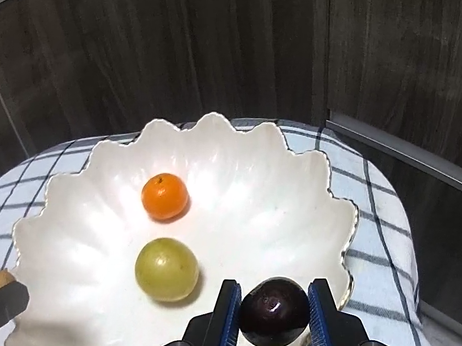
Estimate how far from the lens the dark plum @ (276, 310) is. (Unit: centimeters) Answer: 10.3 cm or so.
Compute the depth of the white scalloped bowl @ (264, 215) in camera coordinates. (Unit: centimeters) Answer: The camera is 28.9 cm from the white scalloped bowl @ (264, 215).
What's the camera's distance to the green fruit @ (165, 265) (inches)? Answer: 8.4 in from the camera.
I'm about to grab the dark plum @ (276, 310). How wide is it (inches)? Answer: roughly 1.0 in
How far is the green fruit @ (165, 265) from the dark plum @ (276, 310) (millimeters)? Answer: Roughly 133 mm.
